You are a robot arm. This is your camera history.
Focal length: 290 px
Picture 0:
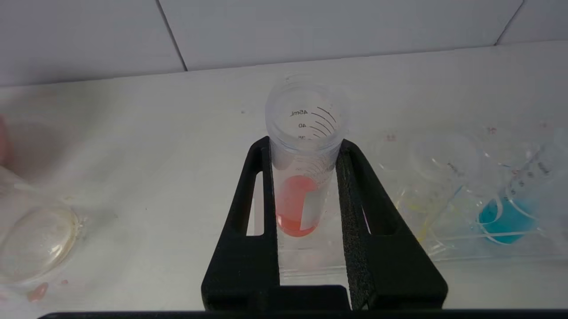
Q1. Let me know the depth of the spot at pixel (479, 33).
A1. Approx. 35.9 centimetres.

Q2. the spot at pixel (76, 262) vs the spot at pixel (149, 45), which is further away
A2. The spot at pixel (149, 45).

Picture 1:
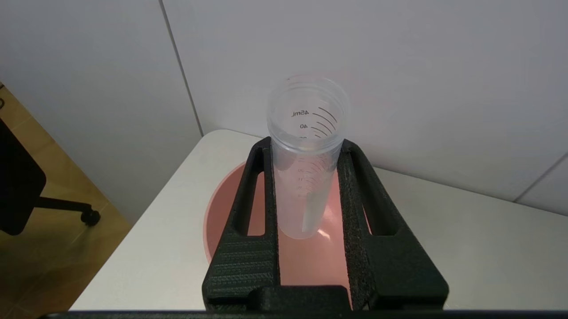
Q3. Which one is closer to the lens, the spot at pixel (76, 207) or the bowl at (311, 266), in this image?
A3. The bowl at (311, 266).

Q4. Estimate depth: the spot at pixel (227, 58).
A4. Approx. 31.1 centimetres.

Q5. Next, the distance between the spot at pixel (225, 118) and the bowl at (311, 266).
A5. Approx. 21.9 centimetres.

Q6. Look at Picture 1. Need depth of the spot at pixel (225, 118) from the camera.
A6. Approx. 38.5 centimetres.

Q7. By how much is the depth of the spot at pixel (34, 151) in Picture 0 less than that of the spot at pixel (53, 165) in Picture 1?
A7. 102.1 centimetres.

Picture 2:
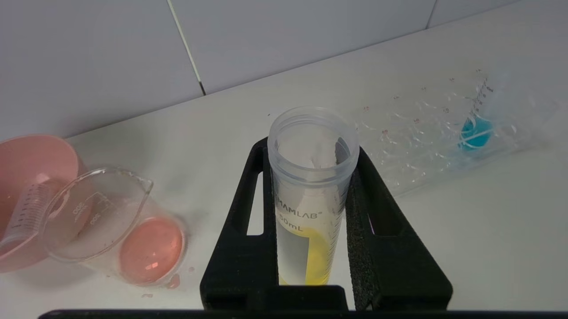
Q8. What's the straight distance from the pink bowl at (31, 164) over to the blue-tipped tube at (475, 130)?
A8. Approx. 51.5 centimetres.

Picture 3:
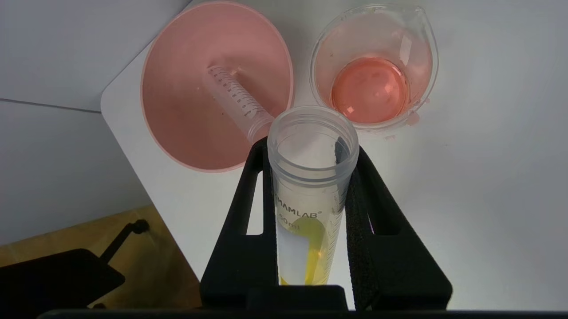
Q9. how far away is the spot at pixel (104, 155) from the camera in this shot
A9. Approx. 51.2 centimetres.

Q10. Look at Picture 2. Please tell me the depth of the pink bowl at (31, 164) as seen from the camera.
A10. Approx. 33.6 centimetres.

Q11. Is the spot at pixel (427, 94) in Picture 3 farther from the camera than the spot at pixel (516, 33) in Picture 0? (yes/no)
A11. No.

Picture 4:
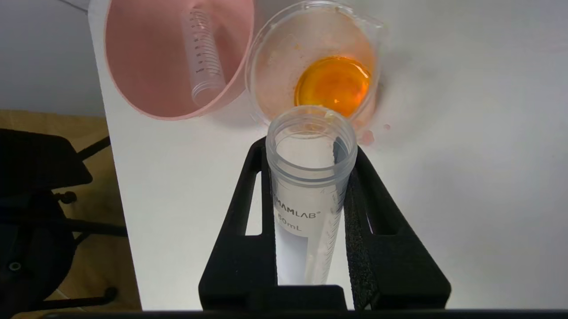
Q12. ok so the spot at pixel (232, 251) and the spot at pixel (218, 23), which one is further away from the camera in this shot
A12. The spot at pixel (218, 23).

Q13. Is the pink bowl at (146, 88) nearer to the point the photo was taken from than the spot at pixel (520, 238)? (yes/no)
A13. No.

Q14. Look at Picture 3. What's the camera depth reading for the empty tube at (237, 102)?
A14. Approx. 26.4 centimetres.

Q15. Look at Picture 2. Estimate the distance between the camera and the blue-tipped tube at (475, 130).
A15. Approx. 31.7 centimetres.

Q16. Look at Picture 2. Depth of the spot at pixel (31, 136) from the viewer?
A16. Approx. 31.7 centimetres.

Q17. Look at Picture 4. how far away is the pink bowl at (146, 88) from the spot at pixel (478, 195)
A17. Approx. 31.2 centimetres.

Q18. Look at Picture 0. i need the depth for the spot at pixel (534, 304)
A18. Approx. 21.8 centimetres.

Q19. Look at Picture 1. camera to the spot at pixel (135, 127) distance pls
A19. Approx. 47.1 centimetres.

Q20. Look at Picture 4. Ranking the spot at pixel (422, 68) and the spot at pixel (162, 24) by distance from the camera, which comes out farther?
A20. The spot at pixel (162, 24).

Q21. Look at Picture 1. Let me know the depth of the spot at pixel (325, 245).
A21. Approx. 28.4 centimetres.

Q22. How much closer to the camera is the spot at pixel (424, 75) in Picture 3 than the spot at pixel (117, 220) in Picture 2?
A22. 6.7 centimetres.

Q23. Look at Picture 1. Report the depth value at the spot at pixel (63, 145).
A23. Approx. 61.5 centimetres.

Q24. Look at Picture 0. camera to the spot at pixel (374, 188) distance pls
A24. Approx. 9.6 centimetres.

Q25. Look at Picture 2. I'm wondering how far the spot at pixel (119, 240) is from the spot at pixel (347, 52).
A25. Approx. 44.1 centimetres.

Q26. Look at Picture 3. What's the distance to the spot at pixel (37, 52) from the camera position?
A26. Approx. 27.6 centimetres.

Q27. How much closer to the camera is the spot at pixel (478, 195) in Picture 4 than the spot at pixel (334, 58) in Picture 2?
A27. 24.0 centimetres.

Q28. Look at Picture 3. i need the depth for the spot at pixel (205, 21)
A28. Approx. 26.7 centimetres.

